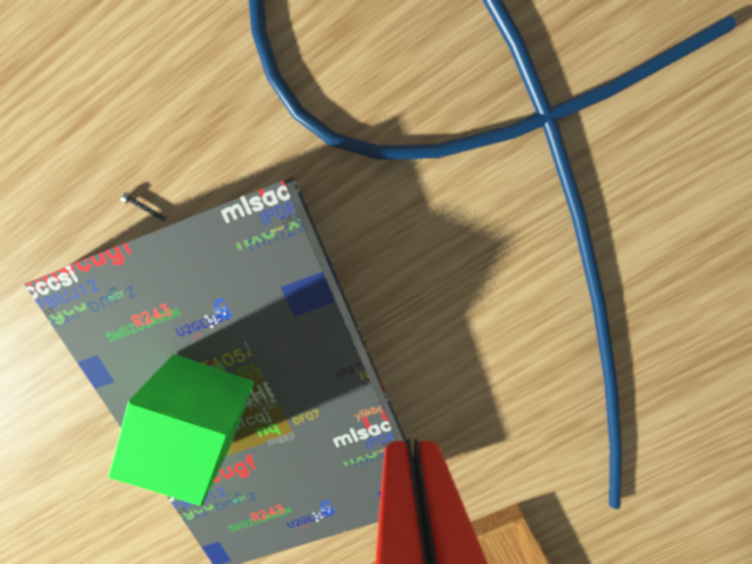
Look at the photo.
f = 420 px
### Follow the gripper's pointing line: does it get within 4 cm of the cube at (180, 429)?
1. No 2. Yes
1. No

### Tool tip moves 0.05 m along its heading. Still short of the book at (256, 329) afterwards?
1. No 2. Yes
2. Yes

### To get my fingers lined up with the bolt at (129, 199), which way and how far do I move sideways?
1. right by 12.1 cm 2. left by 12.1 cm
2. left by 12.1 cm

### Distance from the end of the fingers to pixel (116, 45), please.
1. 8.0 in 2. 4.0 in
1. 8.0 in

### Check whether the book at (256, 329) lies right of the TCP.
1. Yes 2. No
2. No

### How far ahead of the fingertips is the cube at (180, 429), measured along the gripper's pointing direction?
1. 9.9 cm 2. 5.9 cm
2. 5.9 cm

